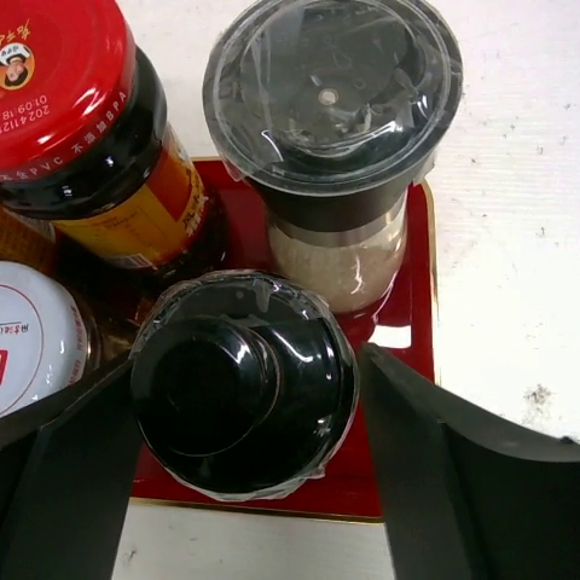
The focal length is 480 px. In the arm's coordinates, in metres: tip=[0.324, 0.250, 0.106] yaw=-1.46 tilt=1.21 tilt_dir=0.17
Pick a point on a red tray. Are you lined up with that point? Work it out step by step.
Red tray: at (344, 494)
Where the gripper would land if it went straight down: (254, 355)
Error right in the picture ~ 0.023 m
Error up in the picture ~ -0.047 m
Picture right, in the arm's axes = (cos(yaw), sin(yaw)) = (cos(-1.46), sin(-1.46)) = (0.111, -0.994)
Picture up, in the arm's axes = (-sin(yaw), cos(yaw)) = (0.994, 0.111)
Move = error right * picture right + error up * picture up = 0.023 * (0.111, -0.994) + (-0.047) * (0.994, 0.111) = (-0.044, -0.028) m
Goal = tip + move = (0.324, 0.250) + (-0.044, -0.028) = (0.280, 0.222) m
Distance to move = sqrt((-0.044)**2 + (-0.028)**2) = 0.052 m
Lined up (within 0.02 m)? 0.052 >= 0.02, so no
